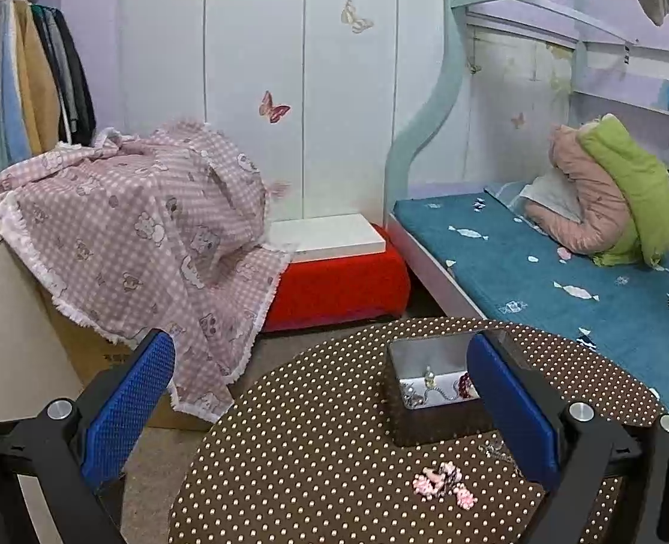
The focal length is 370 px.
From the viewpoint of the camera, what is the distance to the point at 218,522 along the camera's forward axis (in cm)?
25.8

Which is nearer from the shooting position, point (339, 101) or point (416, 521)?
point (416, 521)

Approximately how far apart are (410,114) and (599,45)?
4.083ft

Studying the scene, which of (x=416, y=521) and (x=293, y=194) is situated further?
(x=293, y=194)

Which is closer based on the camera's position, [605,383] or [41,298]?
[605,383]

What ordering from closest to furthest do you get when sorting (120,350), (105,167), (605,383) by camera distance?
(605,383) < (105,167) < (120,350)

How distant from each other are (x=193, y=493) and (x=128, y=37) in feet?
4.901

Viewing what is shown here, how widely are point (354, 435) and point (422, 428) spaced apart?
7.1cm

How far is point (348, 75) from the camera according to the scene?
134.8 centimetres

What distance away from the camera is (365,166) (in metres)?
1.568

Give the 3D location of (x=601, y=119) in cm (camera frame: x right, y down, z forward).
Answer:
(110.3, -57.6, 111.4)

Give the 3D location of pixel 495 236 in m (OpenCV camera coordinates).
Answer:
(0.641, -0.126, 1.361)

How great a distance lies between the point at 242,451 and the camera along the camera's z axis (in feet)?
1.080

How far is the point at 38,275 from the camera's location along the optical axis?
27.04 inches

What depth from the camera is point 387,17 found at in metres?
1.246

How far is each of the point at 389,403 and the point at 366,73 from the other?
137.2 cm

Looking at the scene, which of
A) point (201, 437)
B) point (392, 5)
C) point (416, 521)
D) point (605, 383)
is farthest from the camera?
point (392, 5)

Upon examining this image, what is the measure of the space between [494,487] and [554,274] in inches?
41.64

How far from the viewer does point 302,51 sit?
1258 millimetres

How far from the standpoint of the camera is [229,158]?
3.765 ft

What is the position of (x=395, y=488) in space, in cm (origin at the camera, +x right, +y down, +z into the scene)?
(5.7, 20.2, 29.7)

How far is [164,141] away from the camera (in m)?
1.023

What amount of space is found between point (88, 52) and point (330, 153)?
109.7cm
